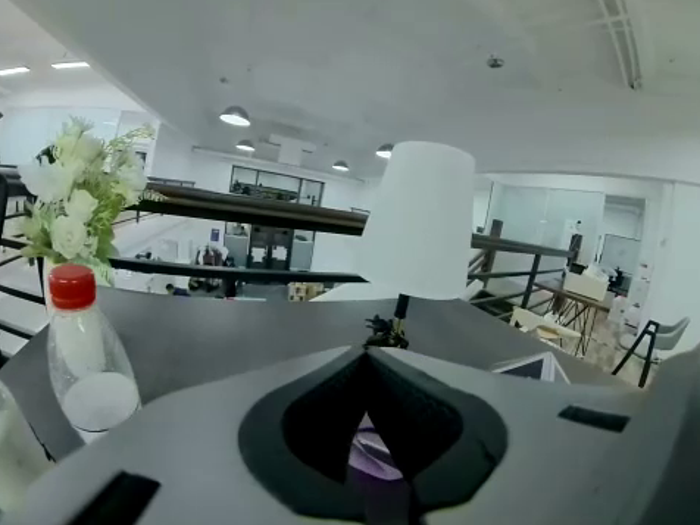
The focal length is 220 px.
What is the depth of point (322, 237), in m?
8.13
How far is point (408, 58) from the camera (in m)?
2.84
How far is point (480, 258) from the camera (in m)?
3.51
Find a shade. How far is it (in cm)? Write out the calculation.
Pixel: (415, 243)
Edge pixels: (408, 295), (424, 143)
Size in the image = √((424 - 408)² + (295 - 143)²) = 153 px
Actual size ≈ 17.2 cm
Depth = focal length · actual size / size in the image = 220 · 17.2 / 153 = 24.7 cm
